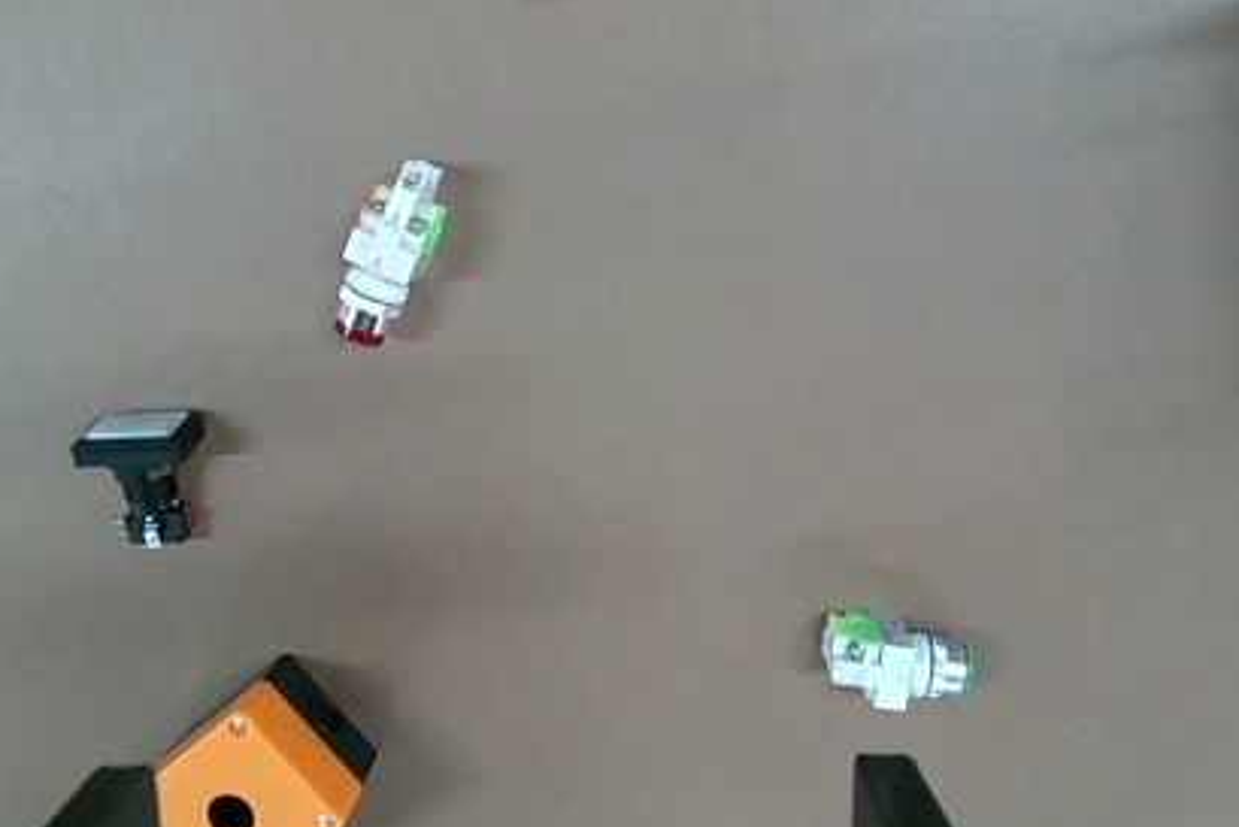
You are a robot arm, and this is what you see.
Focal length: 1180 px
Q: If I drag the white-green part without red cap at pixel 898,658 straight toward the small black button at pixel 146,464, which way does it move in the image, right or left?
A: left
B: right
A: A: left
Q: Which way would you flick the white-green part without red cap at pixel 898,658, right or left from the camera's view, to widen its gap to the small black button at pixel 146,464?
A: right
B: left
A: A: right
Q: Treating the picture as a map oriented with north at the top, which is further south: the white-green part without red cap at pixel 898,658 or the small black button at pixel 146,464?
A: the small black button
B: the white-green part without red cap
A: B: the white-green part without red cap
